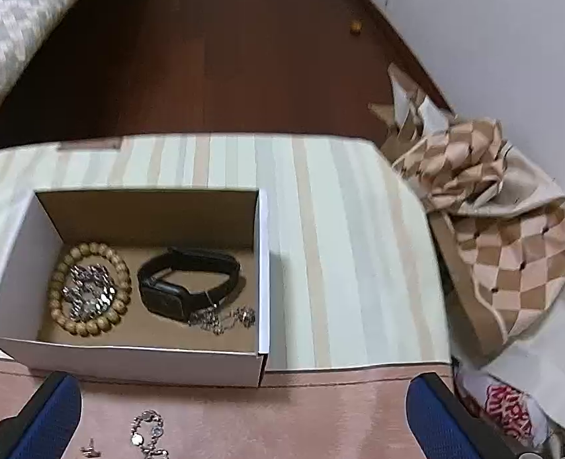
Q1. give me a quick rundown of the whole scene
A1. An open white box on a striped cloth holds a beaded bracelet, a black smart band and some silver-coloured chains. A silver-coloured chain and another tiny item lie in front of the box, between two dark gripper tips. Checkered fabric is bunched up on the right, and a dark reddish-brown floor shows behind.

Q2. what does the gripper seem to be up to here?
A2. It seems to be putting small jewelry and accessories away in the open box.

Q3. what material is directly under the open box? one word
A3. Cloth

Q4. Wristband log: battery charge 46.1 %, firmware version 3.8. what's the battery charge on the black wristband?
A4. The black wristband's battery charge is 46.1 %.

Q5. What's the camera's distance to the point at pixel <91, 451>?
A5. 218 millimeters

